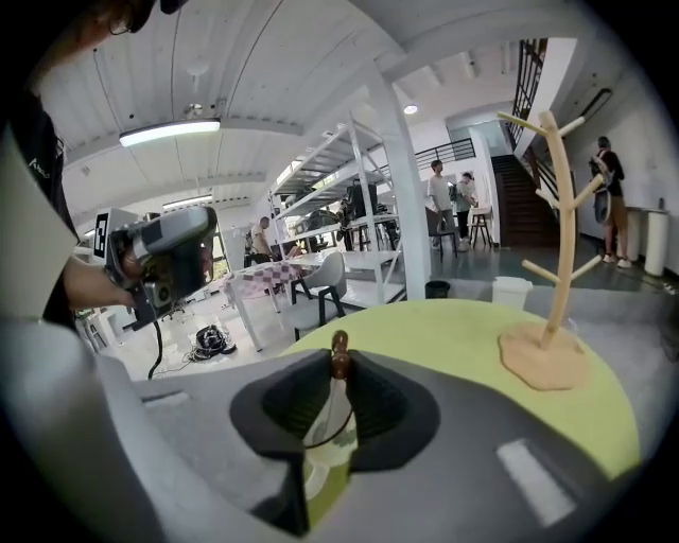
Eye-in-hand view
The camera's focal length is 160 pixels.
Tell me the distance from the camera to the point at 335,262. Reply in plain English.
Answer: Roughly 1.32 m from the viewpoint.
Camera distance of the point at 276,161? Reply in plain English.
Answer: Approximately 3.21 m.
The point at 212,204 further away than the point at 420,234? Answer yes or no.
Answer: yes
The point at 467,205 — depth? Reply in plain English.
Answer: It's 3.15 m away.
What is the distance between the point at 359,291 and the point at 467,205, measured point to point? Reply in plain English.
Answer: 3.52 m
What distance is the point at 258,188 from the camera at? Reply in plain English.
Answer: Roughly 4.44 m.
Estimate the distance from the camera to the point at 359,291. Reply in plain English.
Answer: About 2.23 m.
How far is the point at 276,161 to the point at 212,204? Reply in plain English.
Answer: They're about 3.09 m apart.
